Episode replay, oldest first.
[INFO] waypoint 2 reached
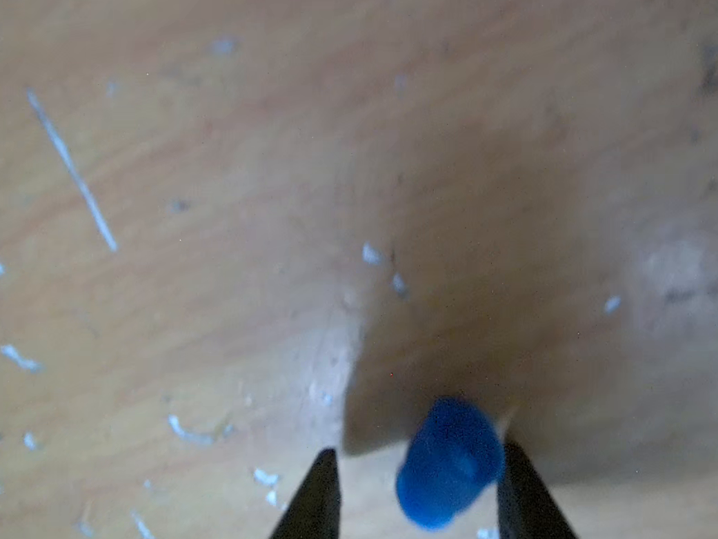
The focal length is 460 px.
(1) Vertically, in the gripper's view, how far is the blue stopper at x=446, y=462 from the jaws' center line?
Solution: That's 2 centimeters up, gripper frame.
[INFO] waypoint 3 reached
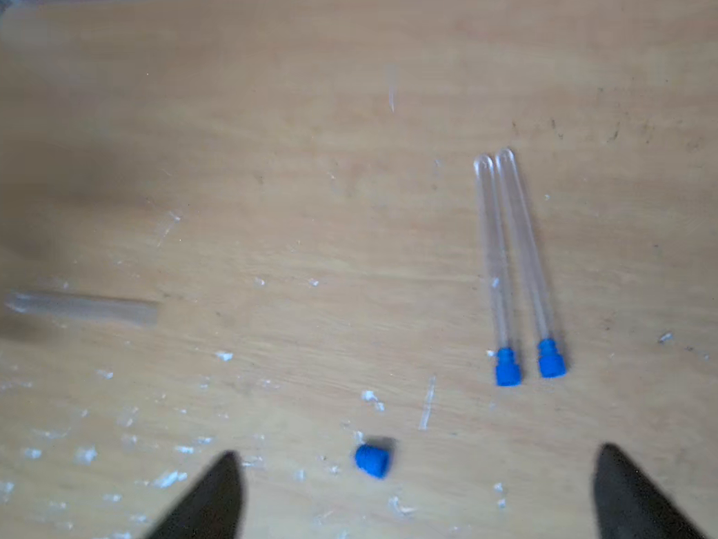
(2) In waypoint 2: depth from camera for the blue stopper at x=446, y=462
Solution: Close to 8 centimeters.
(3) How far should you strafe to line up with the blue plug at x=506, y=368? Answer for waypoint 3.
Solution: 6 centimeters right.
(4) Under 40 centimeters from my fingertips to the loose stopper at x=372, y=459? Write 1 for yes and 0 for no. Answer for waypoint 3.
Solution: 1
